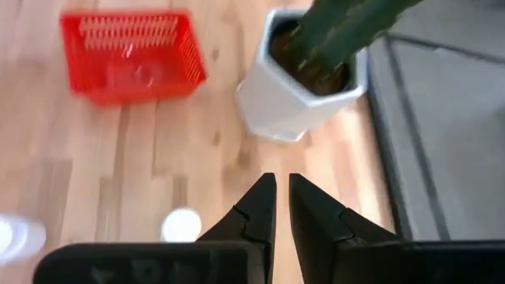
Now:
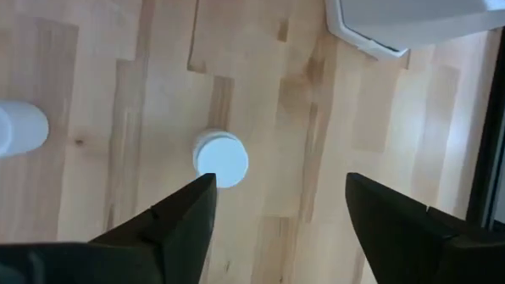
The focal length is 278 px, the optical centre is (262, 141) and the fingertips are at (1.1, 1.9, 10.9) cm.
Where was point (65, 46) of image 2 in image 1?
[62, 175]
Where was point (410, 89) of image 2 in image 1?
[317, 161]
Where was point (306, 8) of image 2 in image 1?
[230, 120]
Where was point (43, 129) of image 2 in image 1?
[40, 239]
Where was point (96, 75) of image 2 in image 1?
[84, 190]
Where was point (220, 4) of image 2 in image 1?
[172, 127]
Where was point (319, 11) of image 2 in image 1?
[239, 121]
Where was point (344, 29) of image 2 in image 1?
[259, 127]
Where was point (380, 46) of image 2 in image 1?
[285, 134]
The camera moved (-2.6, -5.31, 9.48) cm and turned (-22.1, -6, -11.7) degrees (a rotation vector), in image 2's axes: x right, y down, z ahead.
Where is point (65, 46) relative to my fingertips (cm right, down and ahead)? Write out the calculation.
In image 1: (62, 175)
Lens distortion: small
Corrected for the turn = (62, 175) rotated by (22.1, 6, 11.7) degrees = (102, 29)
Disparity in x = 102 − 65 = 37 px
Pixels from centre = 102 − 262 = -160 px
Depth = (focal length × move right − pixels from centre × move ahead) ÷ disparity = (278 × (-2.6) − (-160) × 9.48) ÷ 37 = (-722.8 − (-1516.8)) ÷ 37 = 794 ÷ 37 = 21.5 cm
Right of the camera ≈ -15.5 cm
Down from the camera ≈ -7.5 cm
From the fingertips = (right, down, depth) − fingertips = (-15.5, -7.5, 21.5) − (1.1, 1.9, 10.9) = (-16.6, -9.4, 10.6) cm
Between the fingers? no
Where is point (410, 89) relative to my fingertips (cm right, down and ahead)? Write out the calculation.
In image 1: (317, 161)
Lens distortion: small
Corrected for the turn = (317, 161) rotated by (22.1, 6, 11.7) degrees = (357, 66)
Disparity in x = 357 − 410 = -53 px
Pixels from centre = 357 − 262 = 95 px
Depth = (focal length × move right − pixels from centre × move ahead) ÷ disparity = (278 × (-2.6) − 95 × 9.48) ÷ (-53) = (-722.8 − 900.6) ÷ (-53) = -1623.4 ÷ (-53) = 30.6 cm
Right of the camera = (x − centre x) × depth ÷ focal length = (410 − 262) × 30.6 ÷ 278 = 16.3 cm
Down from the camera = (y − centre y) × depth ÷ focal length = (89 − 141) × 30.6 ÷ 278 = -5.7 cm
From the fingertips = (right, down, depth) − fingertips = (16.3, -5.7, 30.6) − (1.1, 1.9, 10.9) = (15.2, -7.6, 19.7) cm
Between the fingers? no
